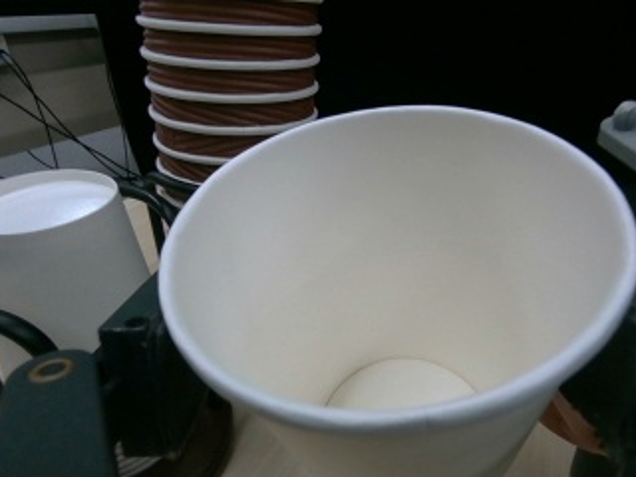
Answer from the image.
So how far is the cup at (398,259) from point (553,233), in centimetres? 4.7 cm
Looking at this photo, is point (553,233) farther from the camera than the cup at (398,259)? nope
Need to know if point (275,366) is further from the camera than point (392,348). nope
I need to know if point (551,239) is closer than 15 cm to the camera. yep
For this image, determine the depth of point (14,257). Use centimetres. 14.8 cm
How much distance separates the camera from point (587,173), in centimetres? 6.9 cm
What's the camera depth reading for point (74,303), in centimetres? 16.2 cm
